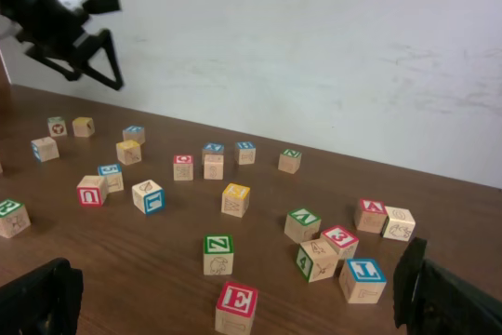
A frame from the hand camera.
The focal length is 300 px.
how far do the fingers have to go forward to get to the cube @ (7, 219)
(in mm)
Approximately 211 mm.

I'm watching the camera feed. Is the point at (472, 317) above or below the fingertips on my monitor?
Below.

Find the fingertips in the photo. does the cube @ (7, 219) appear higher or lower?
Higher.

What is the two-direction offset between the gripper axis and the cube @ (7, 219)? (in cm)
Left: 24.7 cm, then down: 12.5 cm.

